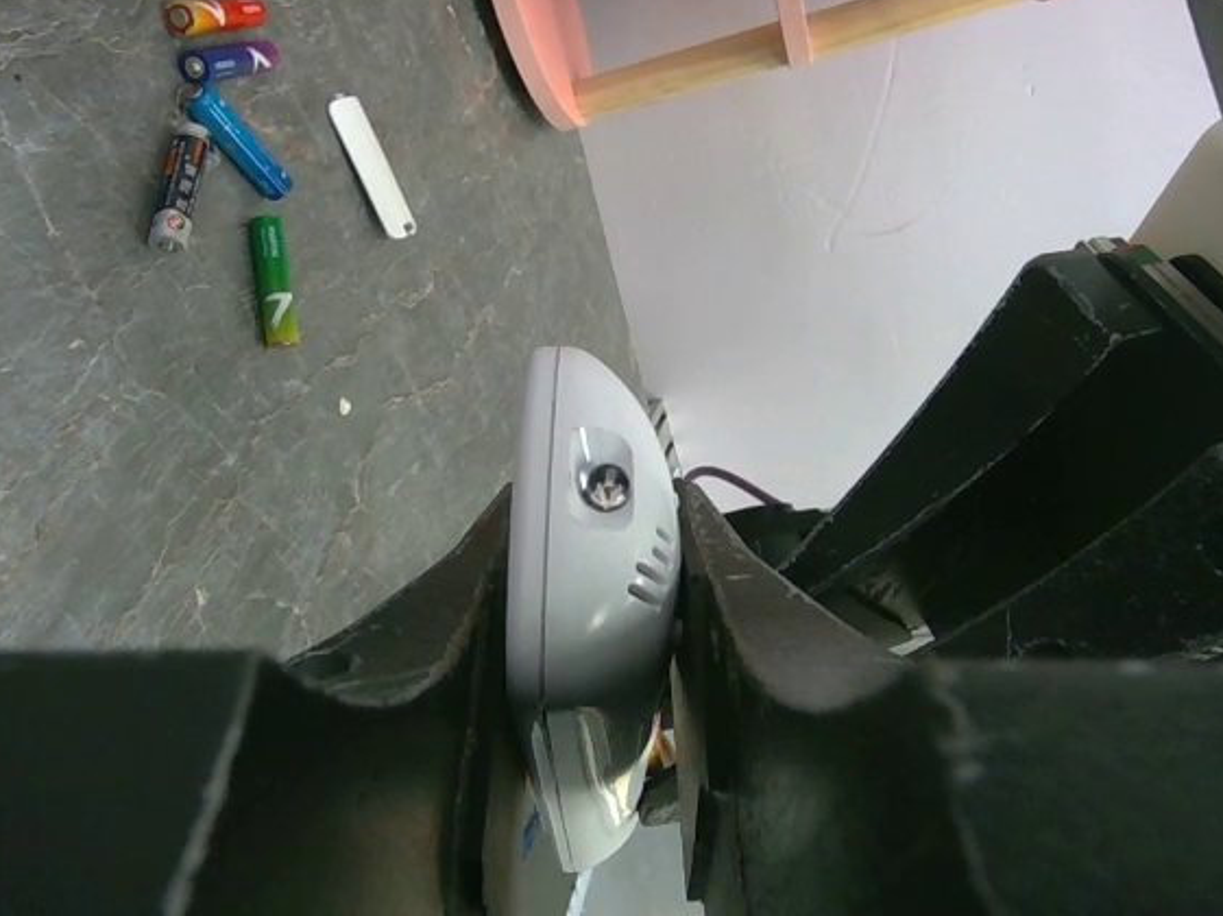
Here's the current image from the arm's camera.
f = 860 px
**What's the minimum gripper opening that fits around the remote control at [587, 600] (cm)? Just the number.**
1.8

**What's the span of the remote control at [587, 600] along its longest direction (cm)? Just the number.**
6.7

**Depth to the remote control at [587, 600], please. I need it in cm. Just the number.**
8.7

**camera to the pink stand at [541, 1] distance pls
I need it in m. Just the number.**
0.582

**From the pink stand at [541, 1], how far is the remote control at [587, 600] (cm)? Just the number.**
57.5

